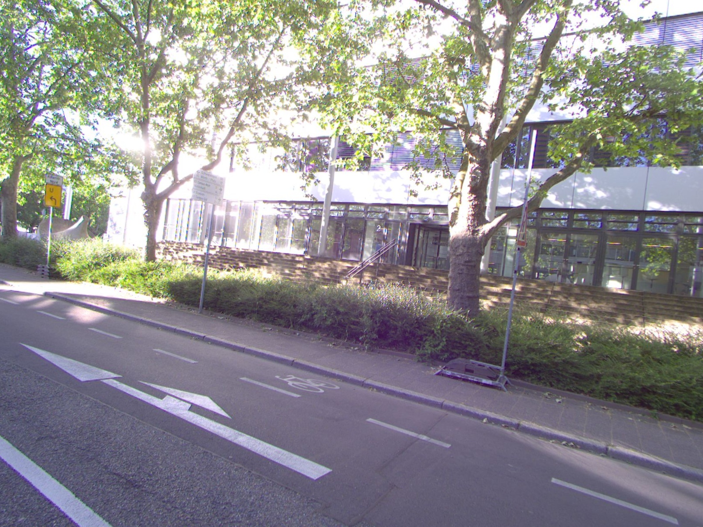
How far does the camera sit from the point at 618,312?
13325mm

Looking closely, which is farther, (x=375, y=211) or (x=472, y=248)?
(x=375, y=211)

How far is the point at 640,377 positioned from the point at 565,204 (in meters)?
13.9

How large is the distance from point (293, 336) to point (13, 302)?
6.50 metres

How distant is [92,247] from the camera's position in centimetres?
1603

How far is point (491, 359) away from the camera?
25.6 feet

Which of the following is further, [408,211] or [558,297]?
[408,211]

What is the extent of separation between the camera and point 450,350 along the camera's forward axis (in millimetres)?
8234

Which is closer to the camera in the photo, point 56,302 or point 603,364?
point 603,364

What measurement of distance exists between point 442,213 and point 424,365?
19.8 metres

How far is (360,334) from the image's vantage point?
920 centimetres

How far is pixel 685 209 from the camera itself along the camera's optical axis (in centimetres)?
1721

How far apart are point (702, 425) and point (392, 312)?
4955 millimetres

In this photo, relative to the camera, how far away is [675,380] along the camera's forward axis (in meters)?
6.84

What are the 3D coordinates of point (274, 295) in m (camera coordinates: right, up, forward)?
(-1.95, -0.78, 10.83)

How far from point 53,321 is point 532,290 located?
13.9 m

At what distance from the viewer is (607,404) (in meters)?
6.85

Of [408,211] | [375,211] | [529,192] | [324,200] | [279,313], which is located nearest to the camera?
[529,192]

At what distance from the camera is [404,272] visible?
1776 centimetres

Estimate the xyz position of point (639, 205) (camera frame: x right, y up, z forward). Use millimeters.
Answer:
(11441, 2216, 17933)

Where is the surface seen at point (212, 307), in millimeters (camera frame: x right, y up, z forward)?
(-3679, -1118, 11299)

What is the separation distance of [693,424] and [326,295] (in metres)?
6.50

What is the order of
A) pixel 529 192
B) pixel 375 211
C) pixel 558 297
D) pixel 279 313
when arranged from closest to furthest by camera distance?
1. pixel 529 192
2. pixel 279 313
3. pixel 558 297
4. pixel 375 211
